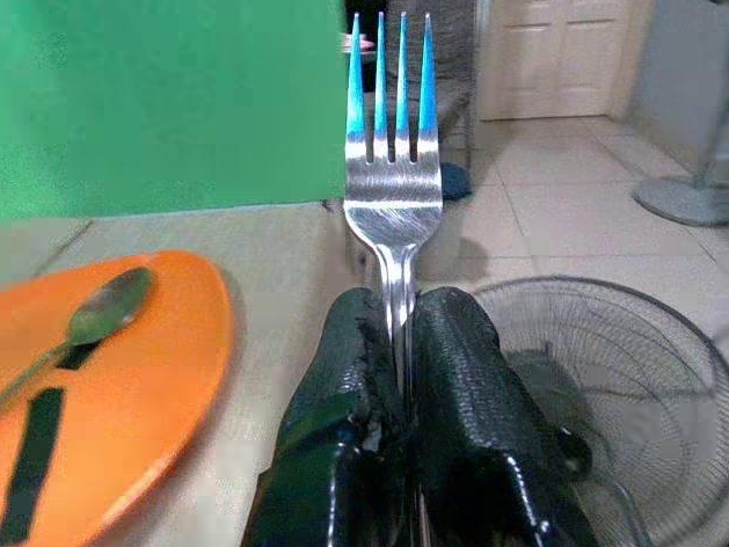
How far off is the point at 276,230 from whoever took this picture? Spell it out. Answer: thirty-eight centimetres
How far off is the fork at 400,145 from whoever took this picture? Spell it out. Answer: twelve centimetres
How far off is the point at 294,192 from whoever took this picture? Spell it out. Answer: forty centimetres
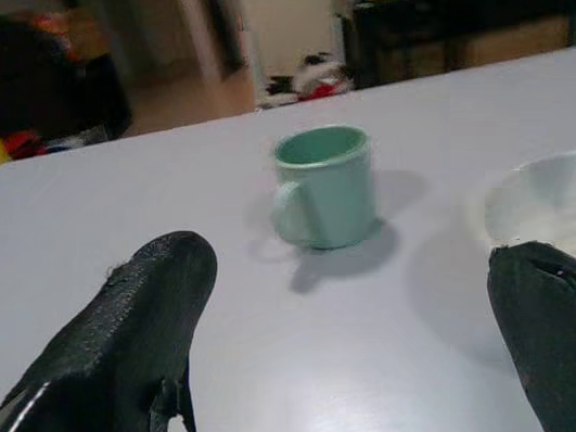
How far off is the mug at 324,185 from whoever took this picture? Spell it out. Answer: thirty-two centimetres
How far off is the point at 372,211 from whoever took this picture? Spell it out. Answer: thirty-six centimetres
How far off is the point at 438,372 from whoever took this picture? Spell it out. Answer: twenty-four centimetres
